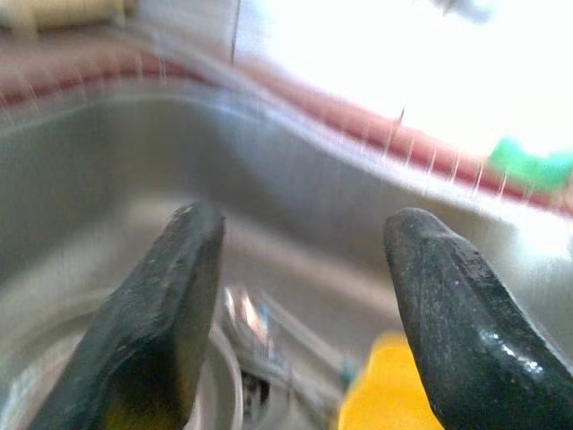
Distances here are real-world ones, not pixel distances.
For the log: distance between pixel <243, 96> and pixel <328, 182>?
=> approx. 4.2 in
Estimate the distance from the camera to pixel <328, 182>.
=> approx. 12.5 in
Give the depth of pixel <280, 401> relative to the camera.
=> approx. 10.4 in
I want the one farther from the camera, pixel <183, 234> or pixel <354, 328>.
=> pixel <354, 328>
